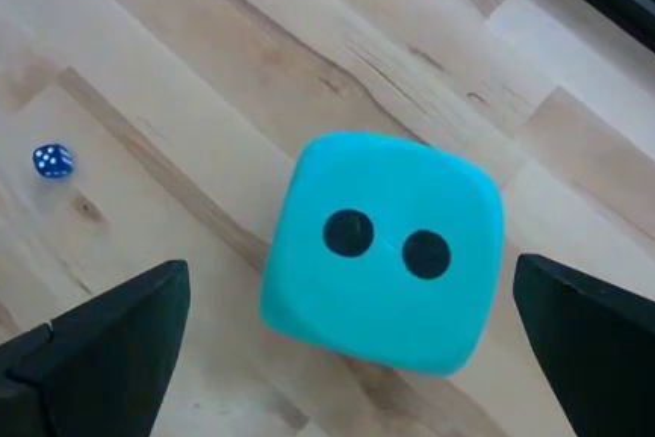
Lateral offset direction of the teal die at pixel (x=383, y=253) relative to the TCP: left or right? Right.
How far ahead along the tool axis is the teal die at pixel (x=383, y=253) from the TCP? 5.9 cm.
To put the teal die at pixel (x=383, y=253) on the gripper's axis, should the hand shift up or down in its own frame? Down.
